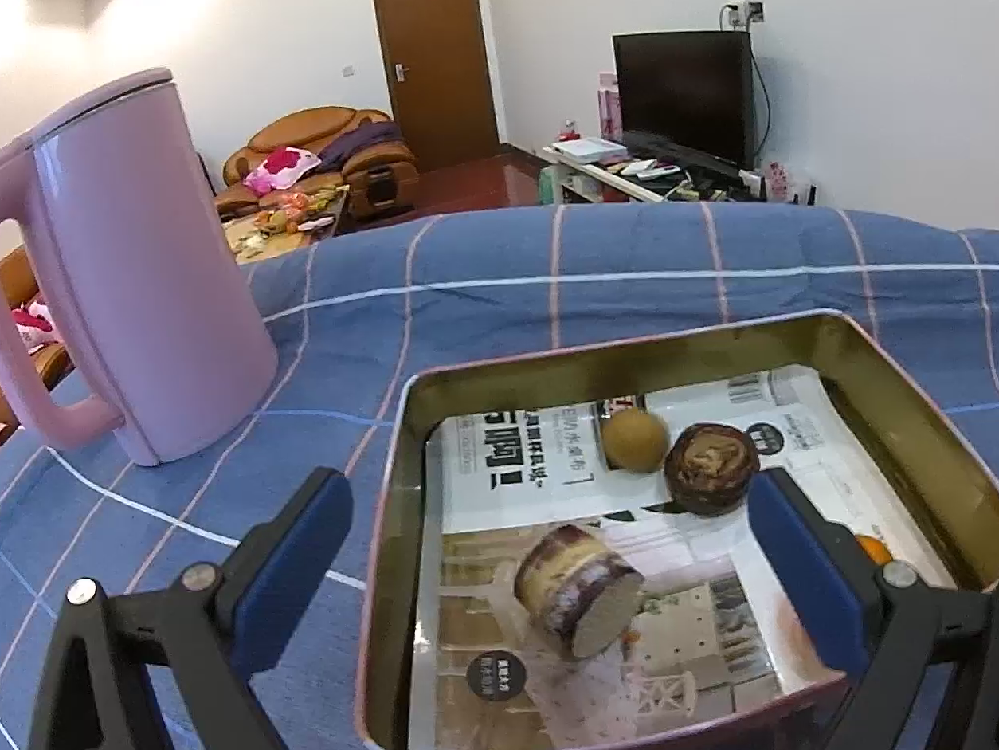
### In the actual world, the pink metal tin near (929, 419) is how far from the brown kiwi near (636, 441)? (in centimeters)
Best guess: 12.0 centimeters.

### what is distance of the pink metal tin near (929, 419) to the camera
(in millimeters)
141 millimeters from the camera.

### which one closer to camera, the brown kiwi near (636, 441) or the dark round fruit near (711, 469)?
The dark round fruit, I think.

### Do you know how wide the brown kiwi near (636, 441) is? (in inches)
About 1.1 inches across.

